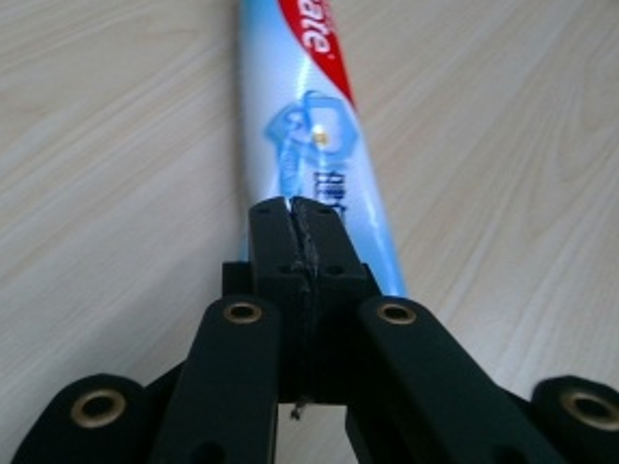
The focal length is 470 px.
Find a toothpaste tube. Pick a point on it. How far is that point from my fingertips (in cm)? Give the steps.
Where the fingertips would meet: pixel (288, 236), depth ≈ 11.4 cm
Toothpaste tube: pixel (307, 156), depth ≈ 15.3 cm
Forward = object depth - fingertip depth = 15.3 - 11.4 = 3.9 cm
Right of the fingertips ≈ 1.0 cm
Down from the fingertips ≈ -2.3 cm
Distance = sqrt(forward^2 + right^2 + down^2) = sqrt(3.9^2 + 1.0^2 + (-2.3)^2) = 4.6 cm
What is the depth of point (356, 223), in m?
0.146
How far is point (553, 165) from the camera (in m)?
0.205
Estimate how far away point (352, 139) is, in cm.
16.0
